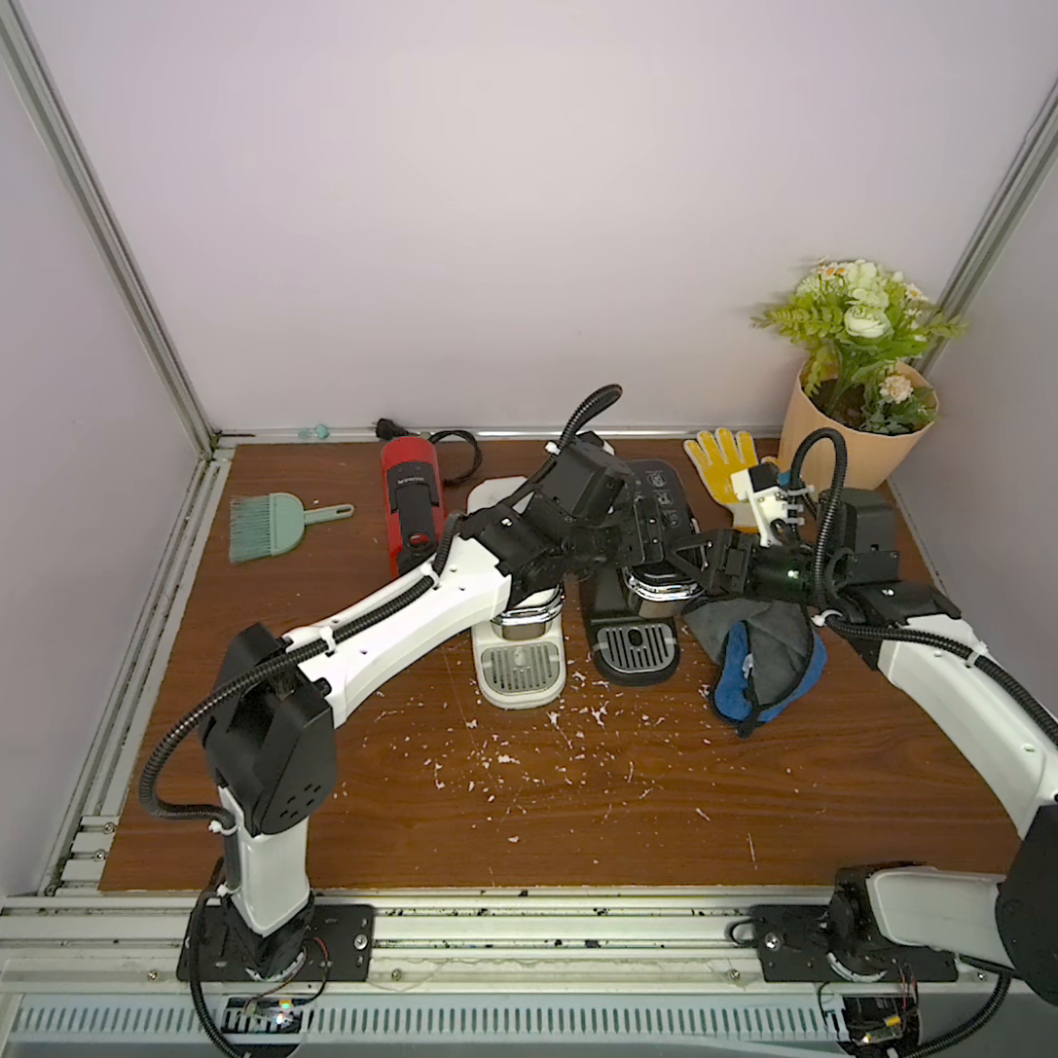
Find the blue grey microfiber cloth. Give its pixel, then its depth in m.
(768, 657), 0.929 m
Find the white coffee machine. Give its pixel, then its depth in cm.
(518, 662), 93.9 cm
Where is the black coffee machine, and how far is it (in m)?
(641, 593), 0.770 m
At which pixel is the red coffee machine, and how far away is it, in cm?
(414, 478), 91.3 cm
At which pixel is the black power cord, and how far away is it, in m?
(383, 428), 1.252 m
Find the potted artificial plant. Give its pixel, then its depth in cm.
(865, 381), 105.8 cm
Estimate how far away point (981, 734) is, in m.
0.494
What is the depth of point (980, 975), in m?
0.728
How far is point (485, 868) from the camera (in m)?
0.799
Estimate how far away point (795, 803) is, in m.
0.844
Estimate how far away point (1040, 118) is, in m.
0.854
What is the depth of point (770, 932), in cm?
74.8
